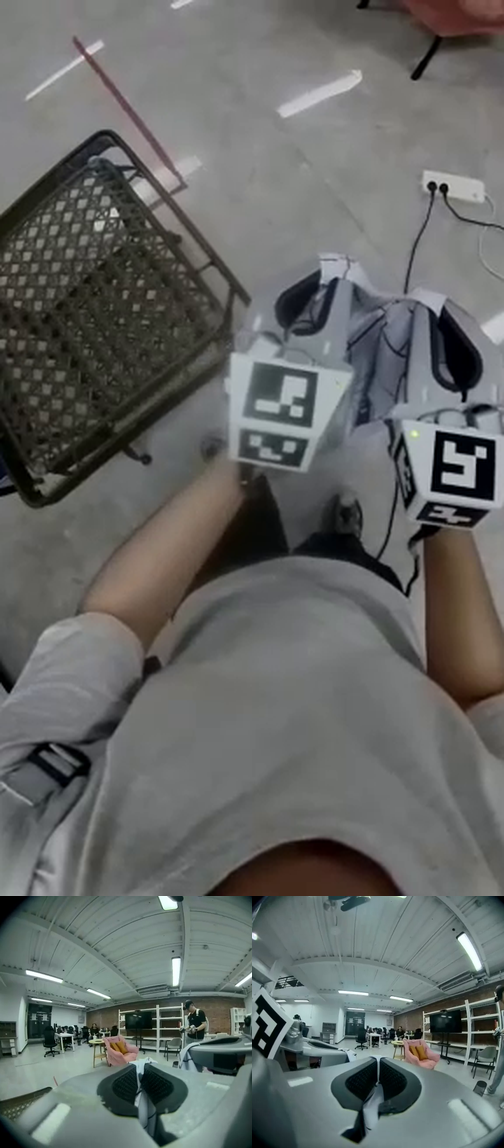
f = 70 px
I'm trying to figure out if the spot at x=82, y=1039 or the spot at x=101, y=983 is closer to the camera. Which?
The spot at x=101, y=983
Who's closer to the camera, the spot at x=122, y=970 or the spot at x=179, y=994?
The spot at x=122, y=970
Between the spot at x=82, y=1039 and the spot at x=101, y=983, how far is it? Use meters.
4.69 m
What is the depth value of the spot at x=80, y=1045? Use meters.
4.11 m
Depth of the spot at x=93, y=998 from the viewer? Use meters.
4.40 m
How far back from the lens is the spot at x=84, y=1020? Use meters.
6.23 m
